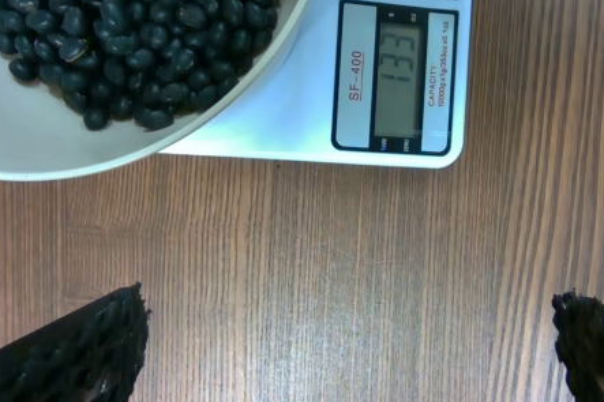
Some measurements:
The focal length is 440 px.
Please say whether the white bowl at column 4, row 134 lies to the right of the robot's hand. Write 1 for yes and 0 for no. 0
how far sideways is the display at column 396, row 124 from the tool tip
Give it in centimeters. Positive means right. +1.6
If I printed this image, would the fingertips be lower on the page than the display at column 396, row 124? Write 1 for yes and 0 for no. 1
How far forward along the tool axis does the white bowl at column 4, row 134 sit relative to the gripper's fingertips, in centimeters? 6.2
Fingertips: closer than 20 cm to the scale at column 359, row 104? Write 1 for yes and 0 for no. 1
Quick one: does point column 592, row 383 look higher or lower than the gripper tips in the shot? lower
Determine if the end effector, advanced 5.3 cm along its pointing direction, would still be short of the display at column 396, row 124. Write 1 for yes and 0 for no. 1
